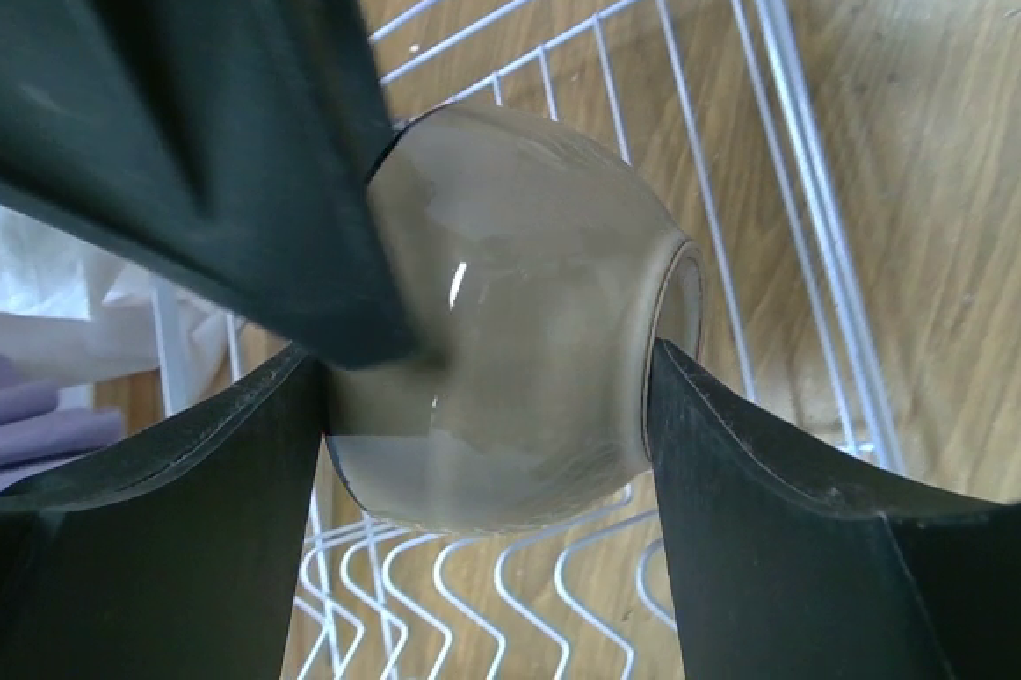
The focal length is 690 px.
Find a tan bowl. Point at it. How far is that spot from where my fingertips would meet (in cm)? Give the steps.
Where the fingertips would meet: pixel (489, 353), depth ≈ 14.9 cm
Tan bowl: pixel (543, 267), depth ≈ 13.5 cm
Ahead = object depth − fingertip depth = 13.5 − 14.9 = -1.4 cm
Right of the fingertips ≈ 1.1 cm
Down from the fingertips ≈ -1.8 cm
Distance = √(ahead² + right² + down²) = √((-1.4)² + 1.1² + (-1.8)²) = 2.5 cm
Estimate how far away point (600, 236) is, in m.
0.14
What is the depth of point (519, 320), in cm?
13.3
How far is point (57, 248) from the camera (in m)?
0.22
